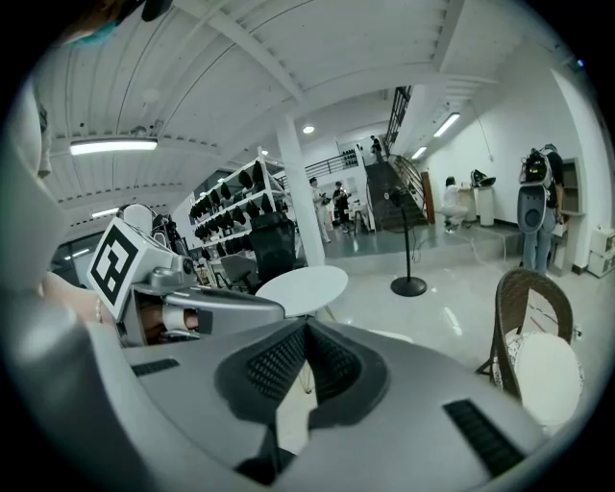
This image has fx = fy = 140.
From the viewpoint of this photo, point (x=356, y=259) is 206 cm away.
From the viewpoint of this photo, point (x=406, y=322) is 101 cm away.
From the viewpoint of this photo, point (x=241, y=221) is 187 cm away.
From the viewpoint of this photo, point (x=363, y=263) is 203 cm away.
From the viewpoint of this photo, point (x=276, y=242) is 148 cm away.
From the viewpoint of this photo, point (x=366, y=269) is 204 cm away.
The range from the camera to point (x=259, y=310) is 11 cm.
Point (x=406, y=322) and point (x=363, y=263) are 109 cm apart.
